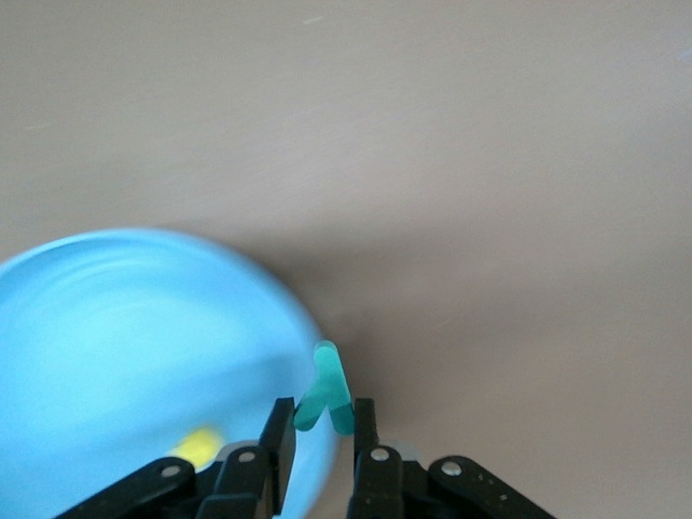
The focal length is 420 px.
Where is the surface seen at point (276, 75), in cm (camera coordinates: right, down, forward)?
(-3.8, -9.9, 21.8)

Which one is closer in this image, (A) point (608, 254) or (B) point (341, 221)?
(B) point (341, 221)

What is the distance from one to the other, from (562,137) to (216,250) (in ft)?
0.674

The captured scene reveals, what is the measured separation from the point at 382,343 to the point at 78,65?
21.4 cm

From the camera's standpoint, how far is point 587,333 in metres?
0.258

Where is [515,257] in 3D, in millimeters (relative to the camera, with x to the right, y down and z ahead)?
(98, -4, 246)

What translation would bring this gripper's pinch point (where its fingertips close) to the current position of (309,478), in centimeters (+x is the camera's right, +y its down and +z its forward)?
(-1.1, 5.5, 6.4)

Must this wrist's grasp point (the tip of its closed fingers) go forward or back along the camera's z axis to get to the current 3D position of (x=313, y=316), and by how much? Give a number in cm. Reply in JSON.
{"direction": "forward", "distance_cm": 7.2}

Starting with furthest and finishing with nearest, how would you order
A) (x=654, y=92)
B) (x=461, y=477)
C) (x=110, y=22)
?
1. (x=654, y=92)
2. (x=110, y=22)
3. (x=461, y=477)

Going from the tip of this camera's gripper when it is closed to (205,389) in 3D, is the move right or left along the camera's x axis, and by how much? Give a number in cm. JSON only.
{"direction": "left", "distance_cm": 6.8}

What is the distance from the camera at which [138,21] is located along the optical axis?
20.7 cm

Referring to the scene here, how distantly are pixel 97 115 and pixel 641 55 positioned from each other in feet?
0.986

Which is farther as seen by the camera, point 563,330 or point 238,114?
point 563,330

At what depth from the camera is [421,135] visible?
231 mm

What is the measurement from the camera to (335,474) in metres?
0.250

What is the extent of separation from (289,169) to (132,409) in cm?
15.5

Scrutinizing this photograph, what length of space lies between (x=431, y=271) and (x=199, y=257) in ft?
0.417

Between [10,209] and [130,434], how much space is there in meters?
0.132

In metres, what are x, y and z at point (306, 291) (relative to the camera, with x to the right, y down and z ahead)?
(-0.024, 0.015, 0.234)

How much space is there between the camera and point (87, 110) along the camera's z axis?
0.209 metres

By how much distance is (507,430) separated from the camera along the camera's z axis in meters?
0.260

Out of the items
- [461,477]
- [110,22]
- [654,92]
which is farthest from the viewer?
[654,92]

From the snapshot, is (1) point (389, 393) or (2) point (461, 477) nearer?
(2) point (461, 477)

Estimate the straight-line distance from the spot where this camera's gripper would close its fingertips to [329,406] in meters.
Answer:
0.018

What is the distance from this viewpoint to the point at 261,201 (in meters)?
0.225

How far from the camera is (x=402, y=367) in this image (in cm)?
24.6

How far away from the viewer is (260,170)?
0.731 ft
